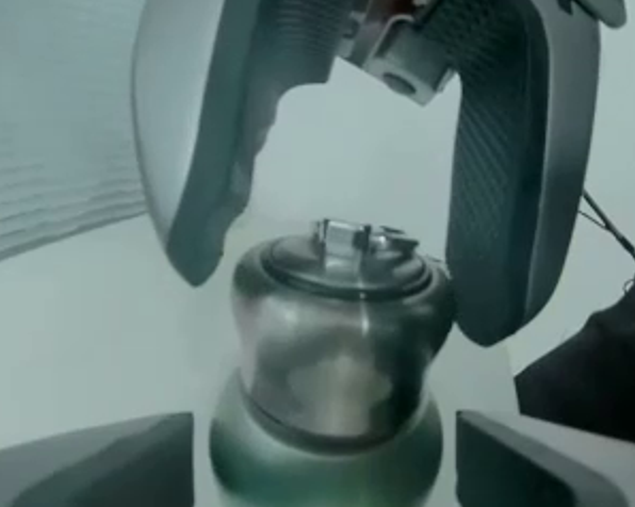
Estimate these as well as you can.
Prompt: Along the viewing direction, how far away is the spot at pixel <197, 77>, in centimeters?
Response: 6.8 cm

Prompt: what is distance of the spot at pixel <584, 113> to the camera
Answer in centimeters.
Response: 7.7 cm

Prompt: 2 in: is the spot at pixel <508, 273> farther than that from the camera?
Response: yes

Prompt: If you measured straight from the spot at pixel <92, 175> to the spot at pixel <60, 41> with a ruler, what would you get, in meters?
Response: 0.219 m

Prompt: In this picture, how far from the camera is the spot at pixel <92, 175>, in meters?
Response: 0.477 m

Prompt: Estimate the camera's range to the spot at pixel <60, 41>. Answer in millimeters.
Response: 352 mm

